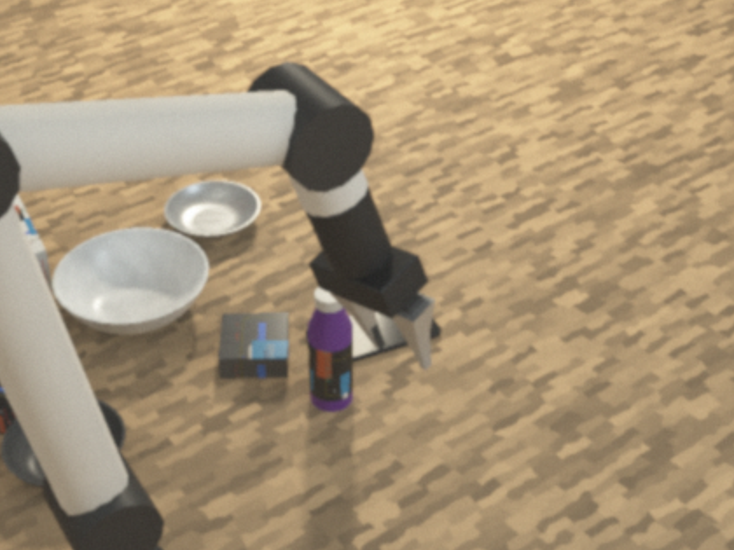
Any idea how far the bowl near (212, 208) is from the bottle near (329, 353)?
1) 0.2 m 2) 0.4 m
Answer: 2
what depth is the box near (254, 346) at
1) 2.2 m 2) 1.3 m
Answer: 2
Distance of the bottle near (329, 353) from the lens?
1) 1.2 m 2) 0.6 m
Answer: 1
